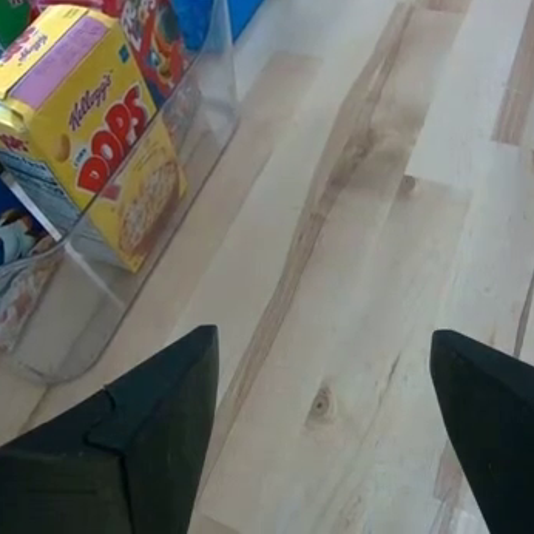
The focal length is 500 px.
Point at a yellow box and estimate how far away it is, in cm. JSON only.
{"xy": [57, 108], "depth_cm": 21.0}
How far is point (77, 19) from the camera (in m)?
0.221
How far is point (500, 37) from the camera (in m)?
0.375
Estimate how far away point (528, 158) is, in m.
0.314
